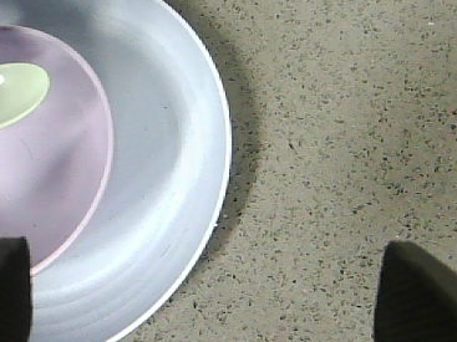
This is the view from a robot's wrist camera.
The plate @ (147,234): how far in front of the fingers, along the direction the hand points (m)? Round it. 0.18 m
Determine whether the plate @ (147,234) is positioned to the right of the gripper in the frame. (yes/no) no
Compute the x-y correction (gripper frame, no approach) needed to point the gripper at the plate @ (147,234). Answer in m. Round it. left by 0.03 m and down by 0.10 m
